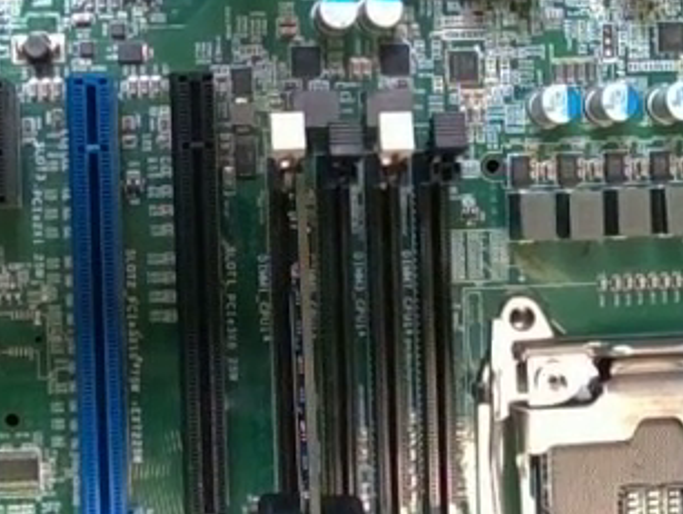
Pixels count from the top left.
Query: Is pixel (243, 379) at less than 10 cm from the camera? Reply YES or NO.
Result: NO.
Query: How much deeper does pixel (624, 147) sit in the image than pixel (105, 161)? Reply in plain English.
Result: Roughly 2.6 cm farther from the camera.
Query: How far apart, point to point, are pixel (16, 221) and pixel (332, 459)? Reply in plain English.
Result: The distance is about 8.2 cm.
